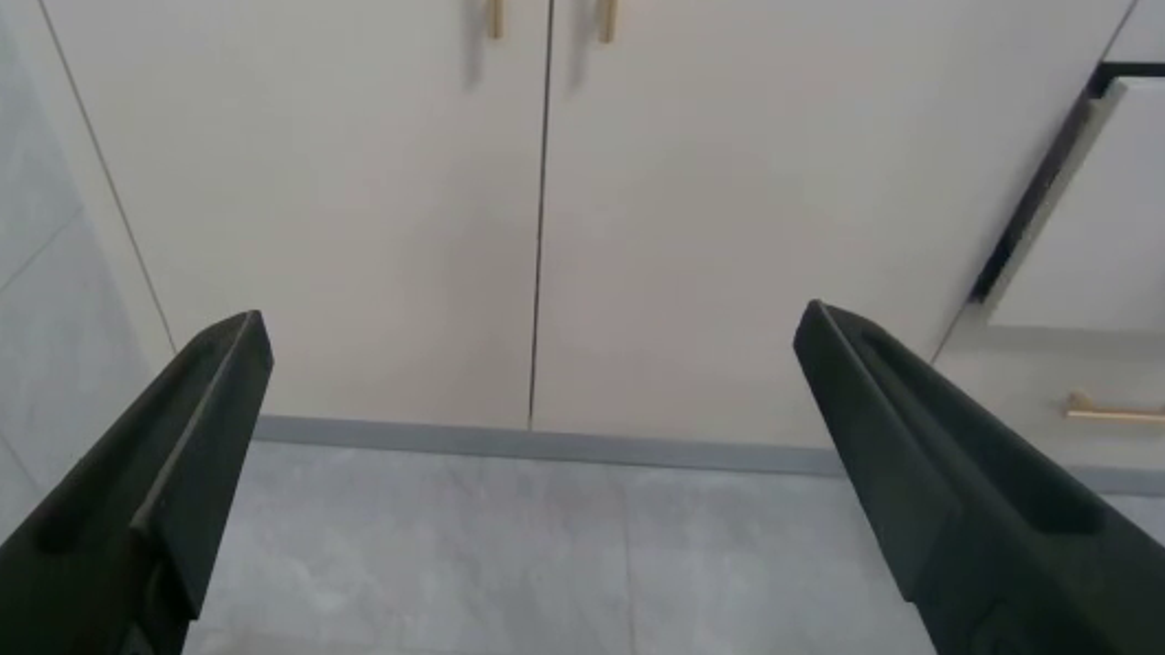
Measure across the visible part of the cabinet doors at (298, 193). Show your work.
Physical size ≈ 39.9 cm
Opposite edges: (119, 193), (537, 193)
Size in the image = 537 − 119 = 418 px
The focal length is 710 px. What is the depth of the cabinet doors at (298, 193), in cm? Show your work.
Distance from the camera = focal length × physical size / size in the image = 710 × 39.9 / 418 = 67.8 cm
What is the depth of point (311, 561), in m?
0.864
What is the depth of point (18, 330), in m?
0.608
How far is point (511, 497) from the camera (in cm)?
93.0
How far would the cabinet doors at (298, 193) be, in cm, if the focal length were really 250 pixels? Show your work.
Distance from the camera = focal length × physical size / size in the image = 250 × 39.9 / 418 = 23.9 cm
